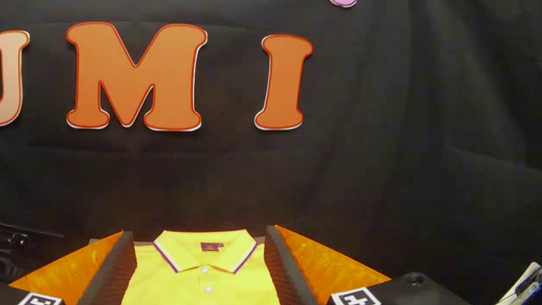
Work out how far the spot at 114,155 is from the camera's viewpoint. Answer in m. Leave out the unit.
0.670

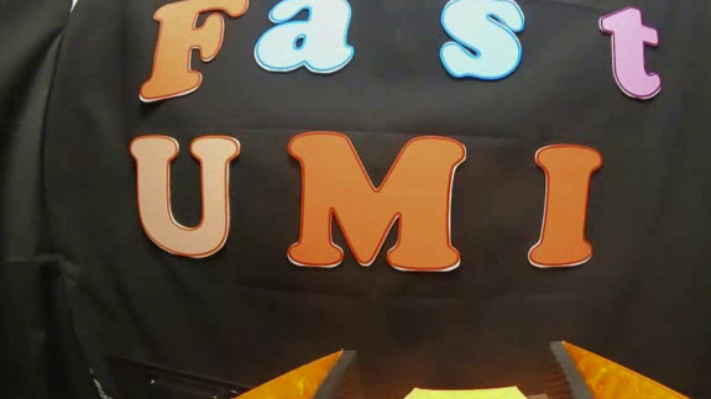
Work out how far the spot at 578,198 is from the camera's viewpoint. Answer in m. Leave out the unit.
0.790

